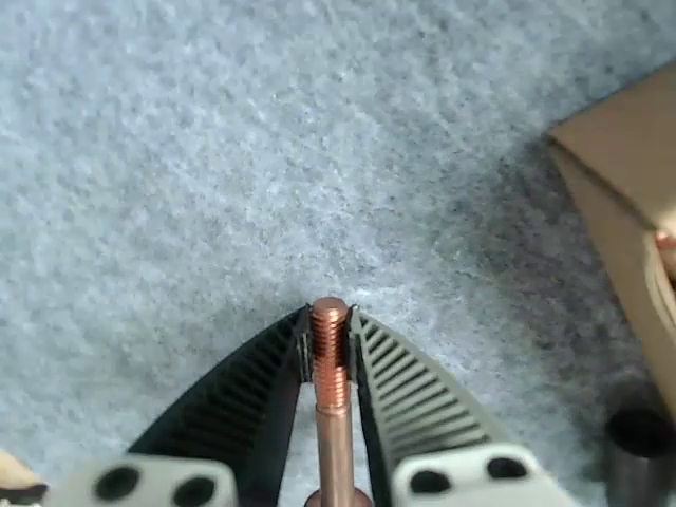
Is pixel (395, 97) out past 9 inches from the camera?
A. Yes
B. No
B
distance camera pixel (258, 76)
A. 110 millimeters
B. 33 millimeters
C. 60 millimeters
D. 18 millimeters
A
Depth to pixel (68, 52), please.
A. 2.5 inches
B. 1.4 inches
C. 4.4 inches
C
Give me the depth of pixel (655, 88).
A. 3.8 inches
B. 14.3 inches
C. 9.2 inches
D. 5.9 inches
A
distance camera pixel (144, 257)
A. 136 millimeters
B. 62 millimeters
A
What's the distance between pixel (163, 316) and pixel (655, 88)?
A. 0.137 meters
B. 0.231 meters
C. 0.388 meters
A
